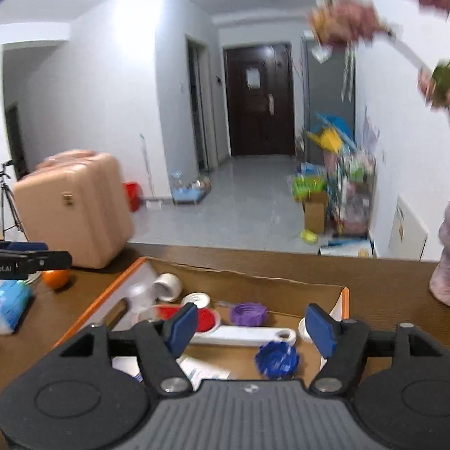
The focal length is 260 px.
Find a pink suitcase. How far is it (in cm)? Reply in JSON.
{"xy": [73, 206], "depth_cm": 41.6}
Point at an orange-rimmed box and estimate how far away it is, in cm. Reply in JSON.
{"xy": [286, 299], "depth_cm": 36.4}
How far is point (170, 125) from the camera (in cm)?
259.5
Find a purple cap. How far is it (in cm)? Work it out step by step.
Pixel: (248, 314)
Edges: (229, 314), (267, 314)
Apparent span = 267 - 229 = 38 px
True span ≈ 5.3 cm
Depth = focal length * true span / apparent span = 260 * 5.3 / 38 = 36.3 cm
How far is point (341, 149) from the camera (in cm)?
201.0
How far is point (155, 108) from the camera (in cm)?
229.0
